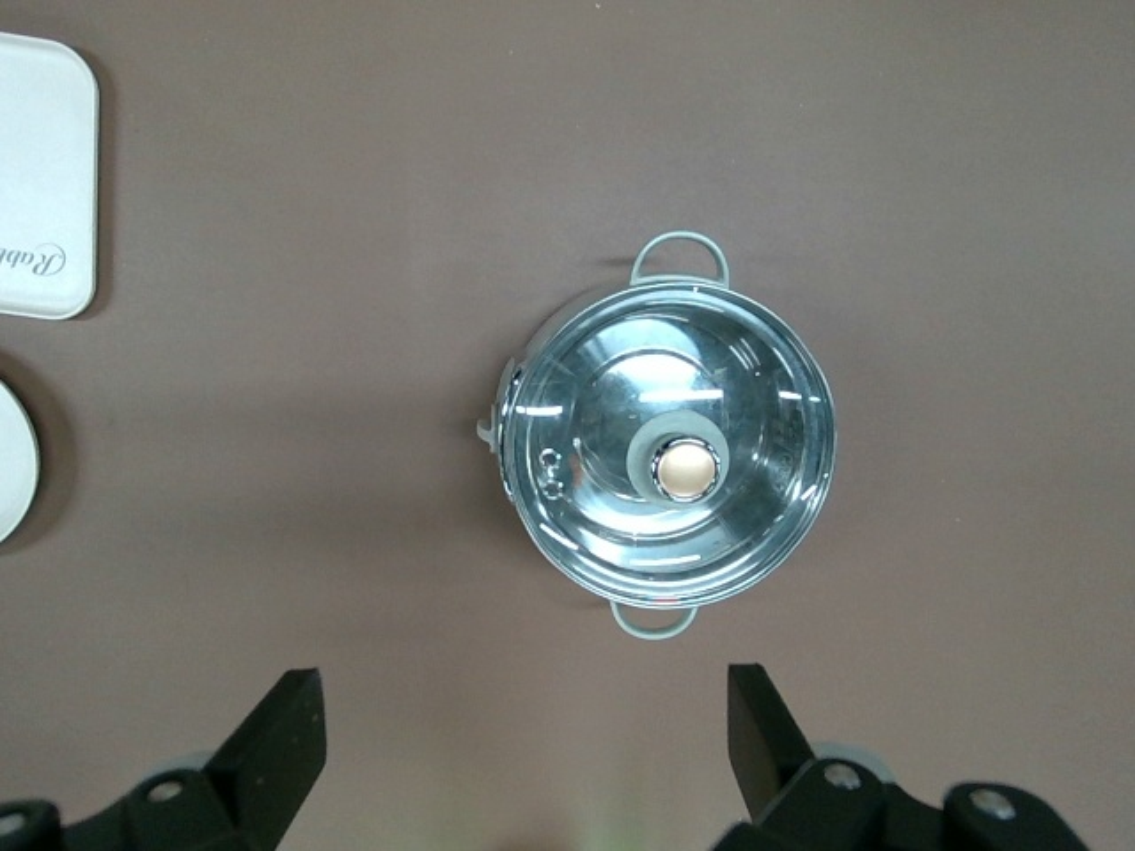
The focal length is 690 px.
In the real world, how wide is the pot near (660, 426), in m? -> Approx. 0.24m
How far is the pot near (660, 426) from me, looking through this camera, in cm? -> Approx. 47cm
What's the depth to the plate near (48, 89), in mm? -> Approx. 548mm
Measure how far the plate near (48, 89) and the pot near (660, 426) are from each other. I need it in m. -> Approx. 0.56m
